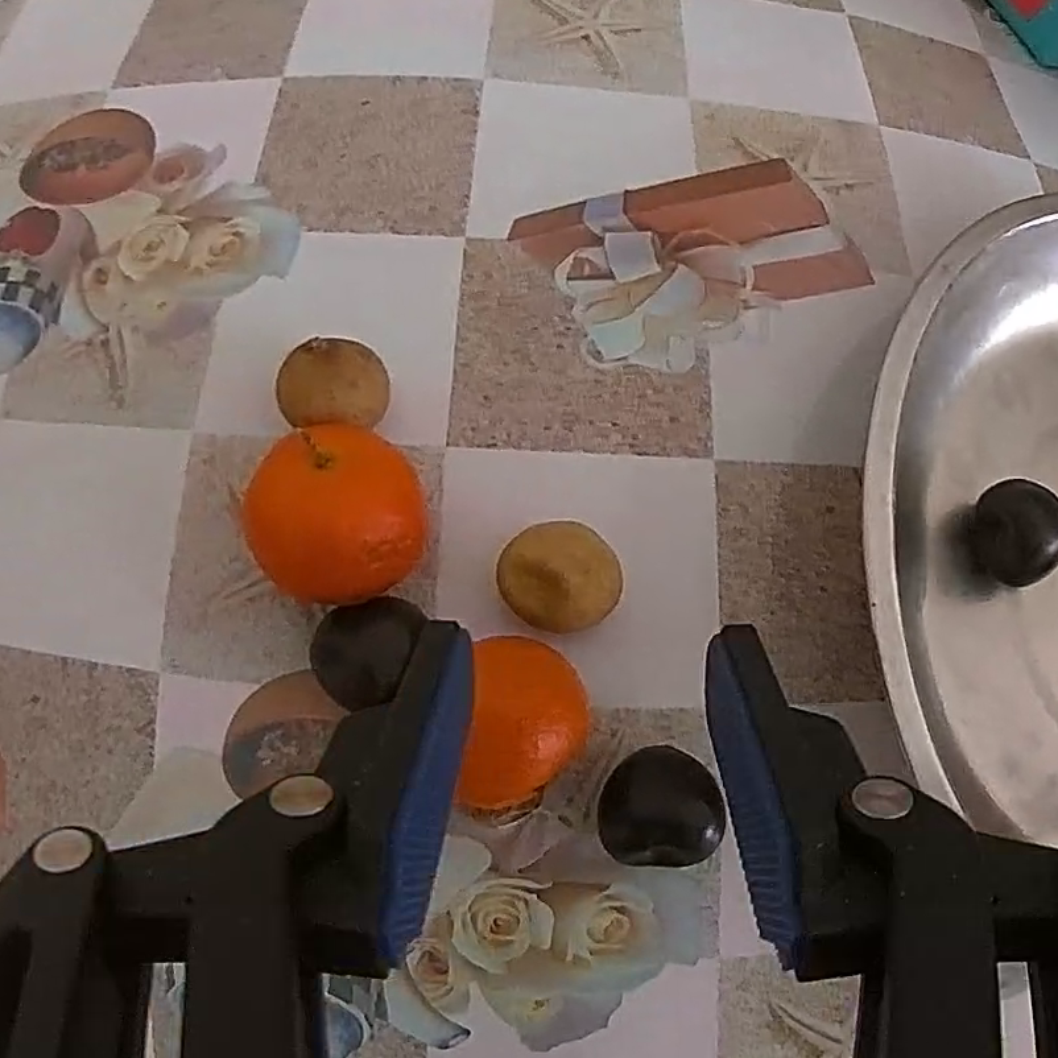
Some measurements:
Suppose a haze effect is added that grows stronger toward the bottom of the picture; which of the dark plum near (660, 804) or the tan fruit near (560, 578) looks hazier? the dark plum
With y growing downward, would a filter keeping objects whose y is smaller than the y of the dark plum near (660, 804) keep the tan fruit near (560, 578)? yes
